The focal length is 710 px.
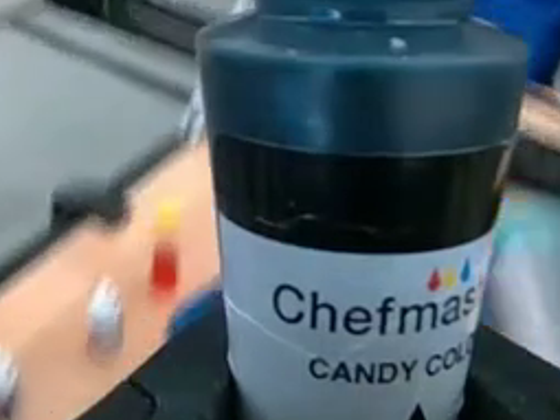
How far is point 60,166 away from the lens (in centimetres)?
201.0

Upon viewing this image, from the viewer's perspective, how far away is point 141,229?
532 mm

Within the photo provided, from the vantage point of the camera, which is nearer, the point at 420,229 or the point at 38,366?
the point at 420,229

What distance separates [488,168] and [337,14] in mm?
20

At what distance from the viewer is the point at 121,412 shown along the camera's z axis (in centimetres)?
6.7

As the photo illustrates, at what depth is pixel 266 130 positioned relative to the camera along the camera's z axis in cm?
6.5

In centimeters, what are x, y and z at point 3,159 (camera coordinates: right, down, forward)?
(-79.5, -14.5, 200.1)

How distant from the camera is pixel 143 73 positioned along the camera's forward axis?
8.118 feet

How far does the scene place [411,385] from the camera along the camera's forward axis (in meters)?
0.072

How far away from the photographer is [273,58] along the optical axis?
6.3cm

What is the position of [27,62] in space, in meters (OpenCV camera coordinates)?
(-0.888, -0.516, 2.445)

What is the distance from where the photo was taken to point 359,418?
0.072 meters

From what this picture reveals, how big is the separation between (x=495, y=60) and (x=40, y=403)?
1.298 feet

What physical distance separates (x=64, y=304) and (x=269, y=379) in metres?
0.419

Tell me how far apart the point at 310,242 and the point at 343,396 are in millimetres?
16

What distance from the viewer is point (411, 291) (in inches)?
2.69

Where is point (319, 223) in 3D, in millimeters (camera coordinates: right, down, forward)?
(4, 1, 66)

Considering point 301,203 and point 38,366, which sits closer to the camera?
point 301,203
